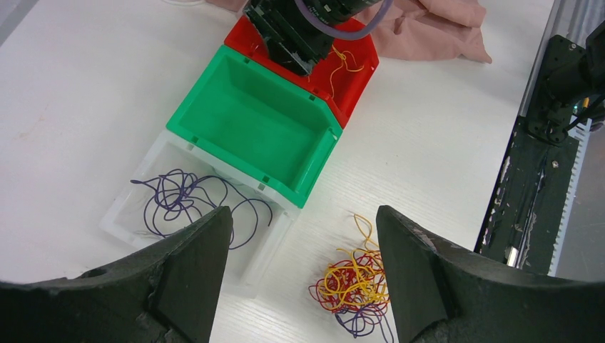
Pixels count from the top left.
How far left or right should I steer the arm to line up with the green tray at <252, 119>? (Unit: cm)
7.2 to the left
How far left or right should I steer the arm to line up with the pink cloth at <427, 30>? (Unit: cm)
18.7 to the right
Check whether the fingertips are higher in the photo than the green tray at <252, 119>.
no
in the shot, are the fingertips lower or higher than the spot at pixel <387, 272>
higher
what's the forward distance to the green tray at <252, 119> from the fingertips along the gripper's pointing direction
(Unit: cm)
24.9
